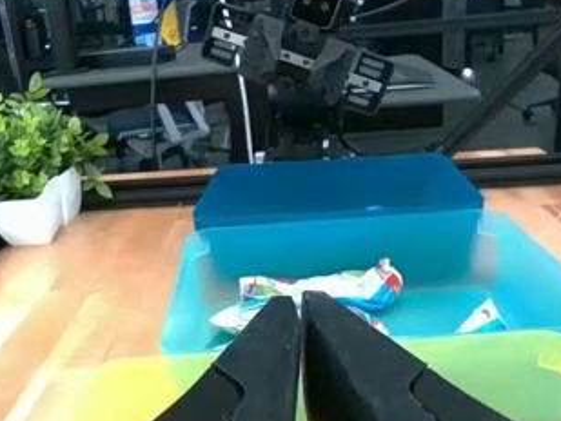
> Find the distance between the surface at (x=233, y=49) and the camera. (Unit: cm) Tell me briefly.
In camera coordinates, the surface at (x=233, y=49) has a depth of 57.9 cm.
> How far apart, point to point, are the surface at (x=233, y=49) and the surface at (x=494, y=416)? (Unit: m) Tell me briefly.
The surface at (x=494, y=416) lies at a distance from the surface at (x=233, y=49) of about 0.551 m.
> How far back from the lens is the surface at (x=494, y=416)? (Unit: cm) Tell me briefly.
The surface at (x=494, y=416) is at a depth of 6.4 cm.
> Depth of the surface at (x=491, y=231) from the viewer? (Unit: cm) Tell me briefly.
The surface at (x=491, y=231) appears at a camera distance of 49.5 cm.
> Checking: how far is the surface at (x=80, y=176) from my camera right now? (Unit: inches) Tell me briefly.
Looking through the camera, the surface at (x=80, y=176) is about 29.6 in away.
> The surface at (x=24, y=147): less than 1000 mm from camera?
Yes
